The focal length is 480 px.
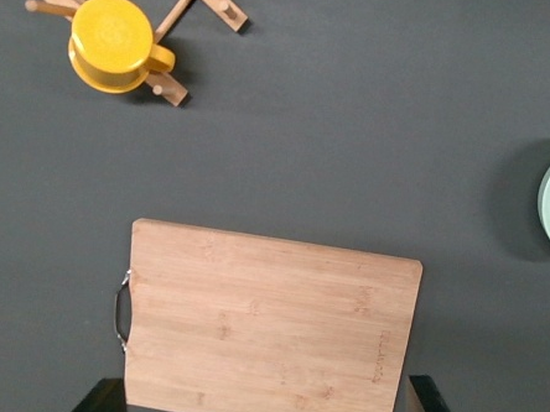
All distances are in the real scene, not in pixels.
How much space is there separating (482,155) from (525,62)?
0.102m

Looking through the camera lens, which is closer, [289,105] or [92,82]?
[92,82]

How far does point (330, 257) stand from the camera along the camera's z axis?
534 millimetres

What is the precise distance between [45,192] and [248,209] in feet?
0.787

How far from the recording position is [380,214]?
0.529 meters

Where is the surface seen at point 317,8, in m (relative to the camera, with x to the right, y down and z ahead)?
(0.044, -0.204, 0.501)

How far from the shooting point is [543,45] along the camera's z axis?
479 millimetres

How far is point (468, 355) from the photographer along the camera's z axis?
54.3cm

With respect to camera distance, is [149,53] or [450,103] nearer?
[149,53]

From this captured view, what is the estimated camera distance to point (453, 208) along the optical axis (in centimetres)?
51.8

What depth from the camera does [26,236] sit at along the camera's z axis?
585mm

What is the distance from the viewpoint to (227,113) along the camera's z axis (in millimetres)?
531

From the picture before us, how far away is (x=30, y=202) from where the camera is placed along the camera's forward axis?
576 millimetres

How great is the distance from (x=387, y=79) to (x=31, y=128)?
0.400m

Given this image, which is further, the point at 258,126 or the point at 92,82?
the point at 258,126

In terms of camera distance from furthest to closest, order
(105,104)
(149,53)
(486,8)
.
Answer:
(105,104), (486,8), (149,53)

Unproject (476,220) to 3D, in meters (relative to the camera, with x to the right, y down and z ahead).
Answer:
(0.222, 0.016, 0.517)

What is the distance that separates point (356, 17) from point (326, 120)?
0.108 meters

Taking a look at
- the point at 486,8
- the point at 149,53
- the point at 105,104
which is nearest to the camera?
the point at 149,53

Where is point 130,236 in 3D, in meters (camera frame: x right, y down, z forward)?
(-0.168, 0.037, 0.569)

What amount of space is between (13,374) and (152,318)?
0.213m

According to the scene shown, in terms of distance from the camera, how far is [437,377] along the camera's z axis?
21.74 inches

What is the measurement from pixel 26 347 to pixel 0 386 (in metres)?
0.072
